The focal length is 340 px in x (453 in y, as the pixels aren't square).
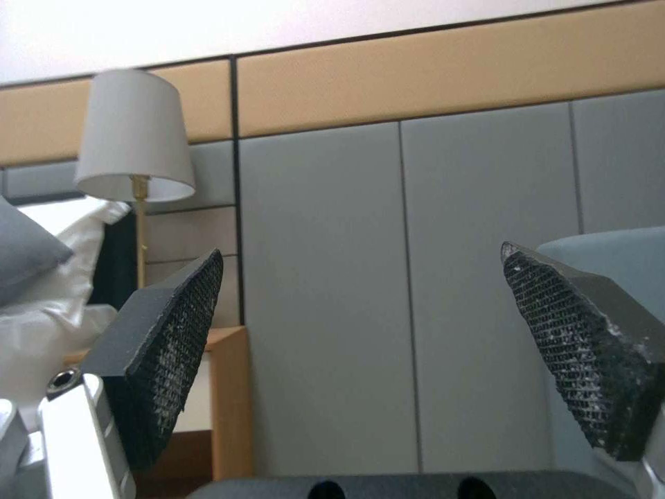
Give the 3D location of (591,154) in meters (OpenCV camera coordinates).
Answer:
(0.868, -0.237, 1.120)

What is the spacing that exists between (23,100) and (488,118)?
170.8cm

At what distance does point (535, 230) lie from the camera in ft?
3.620

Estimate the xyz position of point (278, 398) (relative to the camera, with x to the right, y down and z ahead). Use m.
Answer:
(-0.181, 0.369, 1.099)

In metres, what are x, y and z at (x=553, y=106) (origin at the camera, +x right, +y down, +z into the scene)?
(0.756, -0.367, 1.149)

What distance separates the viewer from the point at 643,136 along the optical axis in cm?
111.7

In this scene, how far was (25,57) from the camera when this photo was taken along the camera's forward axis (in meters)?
1.273

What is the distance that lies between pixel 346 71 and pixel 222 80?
18.23 inches

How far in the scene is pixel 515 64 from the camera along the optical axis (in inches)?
47.46

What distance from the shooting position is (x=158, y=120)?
39.62 inches

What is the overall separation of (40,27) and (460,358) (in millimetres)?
1790

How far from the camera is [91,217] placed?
3.437ft

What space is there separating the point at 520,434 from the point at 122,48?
173.5 centimetres

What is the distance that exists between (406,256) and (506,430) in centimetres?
51.8

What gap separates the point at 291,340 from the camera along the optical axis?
1112mm

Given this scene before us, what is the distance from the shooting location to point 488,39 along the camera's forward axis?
1216 mm

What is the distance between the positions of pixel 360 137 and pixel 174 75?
717mm

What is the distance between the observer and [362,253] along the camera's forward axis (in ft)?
3.702
